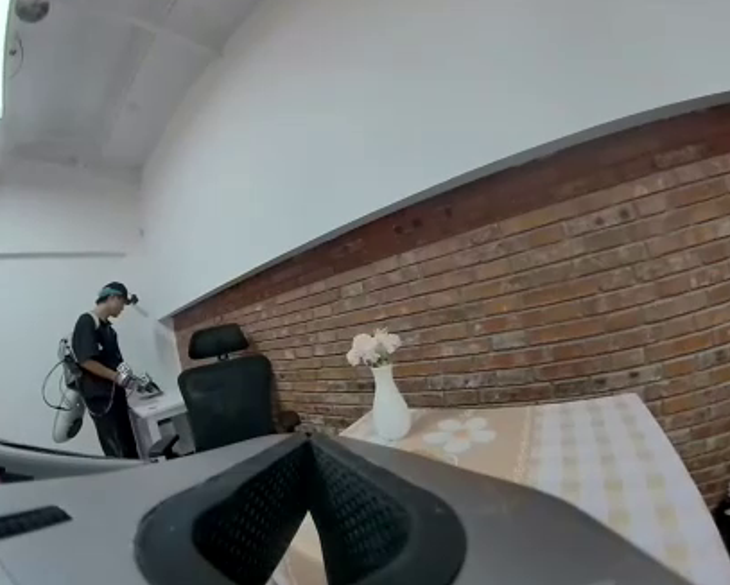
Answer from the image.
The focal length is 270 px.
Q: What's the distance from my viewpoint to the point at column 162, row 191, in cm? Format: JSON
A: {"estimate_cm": 195.4}
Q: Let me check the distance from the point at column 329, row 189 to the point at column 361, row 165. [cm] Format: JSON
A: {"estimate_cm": 16.0}
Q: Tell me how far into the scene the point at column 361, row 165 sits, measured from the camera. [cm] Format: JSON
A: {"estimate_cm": 95.5}
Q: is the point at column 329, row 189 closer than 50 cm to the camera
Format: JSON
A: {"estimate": false}
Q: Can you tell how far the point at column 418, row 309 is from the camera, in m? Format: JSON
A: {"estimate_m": 1.028}
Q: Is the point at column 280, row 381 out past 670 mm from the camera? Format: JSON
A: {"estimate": true}
